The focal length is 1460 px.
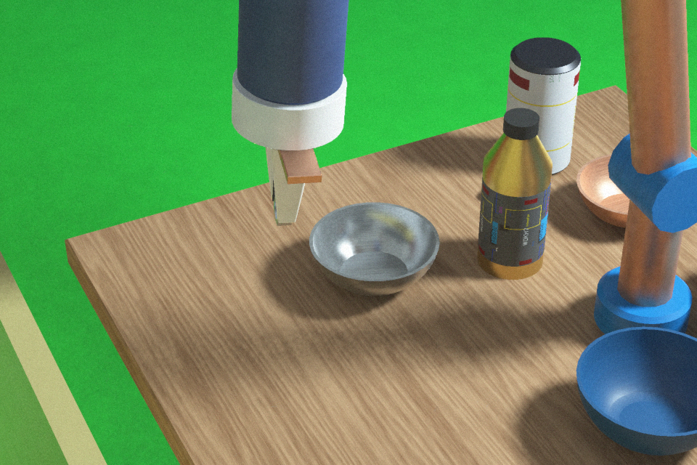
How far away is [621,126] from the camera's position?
1489 millimetres

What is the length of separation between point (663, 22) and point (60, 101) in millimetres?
2336

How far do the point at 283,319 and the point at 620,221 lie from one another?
0.323m

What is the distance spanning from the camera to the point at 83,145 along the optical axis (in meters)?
3.060

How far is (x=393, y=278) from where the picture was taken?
1229 mm

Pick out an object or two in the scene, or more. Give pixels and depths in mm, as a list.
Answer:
- bottle (515, 200): 1238 mm

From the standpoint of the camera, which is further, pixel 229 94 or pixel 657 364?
pixel 229 94

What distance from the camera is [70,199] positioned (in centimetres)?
290.6

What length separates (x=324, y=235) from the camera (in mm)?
1297

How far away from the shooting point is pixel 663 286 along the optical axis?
119.5 centimetres

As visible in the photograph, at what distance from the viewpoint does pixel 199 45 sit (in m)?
3.397

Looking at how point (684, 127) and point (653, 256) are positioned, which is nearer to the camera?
point (684, 127)

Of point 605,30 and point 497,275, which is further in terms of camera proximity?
point 605,30

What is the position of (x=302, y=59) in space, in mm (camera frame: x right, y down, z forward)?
(-29, -108, 911)

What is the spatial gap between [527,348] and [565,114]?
0.269 meters

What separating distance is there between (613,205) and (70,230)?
1651 mm

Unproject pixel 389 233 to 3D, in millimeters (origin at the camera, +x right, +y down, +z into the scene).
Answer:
(37, 1, 1318)

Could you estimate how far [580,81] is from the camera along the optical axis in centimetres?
326.6
